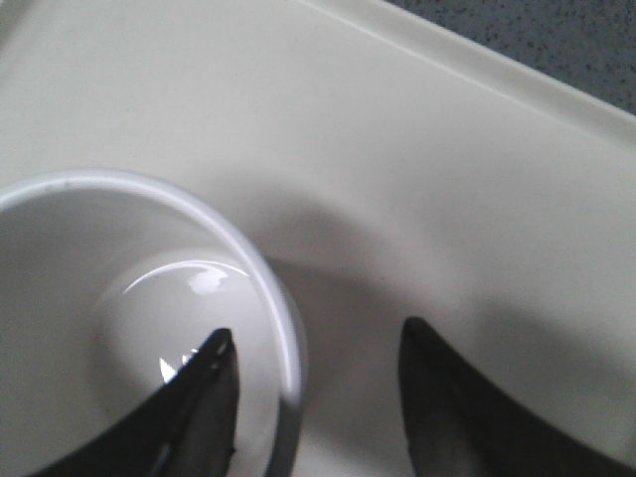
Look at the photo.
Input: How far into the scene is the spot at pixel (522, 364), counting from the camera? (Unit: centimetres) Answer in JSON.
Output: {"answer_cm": 18.0}
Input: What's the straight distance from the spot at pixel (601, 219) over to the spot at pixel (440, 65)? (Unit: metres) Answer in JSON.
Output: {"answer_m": 0.087}
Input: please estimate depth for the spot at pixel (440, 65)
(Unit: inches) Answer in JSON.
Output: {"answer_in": 8.0}
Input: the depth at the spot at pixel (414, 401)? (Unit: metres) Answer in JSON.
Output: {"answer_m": 0.099}
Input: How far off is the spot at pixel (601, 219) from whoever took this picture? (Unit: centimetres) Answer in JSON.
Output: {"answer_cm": 18.7}
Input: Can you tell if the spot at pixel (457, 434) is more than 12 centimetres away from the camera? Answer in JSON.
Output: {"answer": false}
